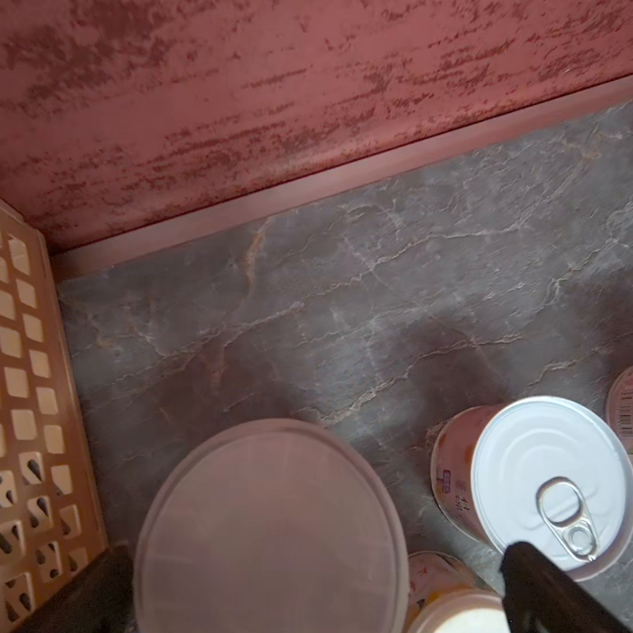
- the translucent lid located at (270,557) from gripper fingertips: 1.2 centimetres
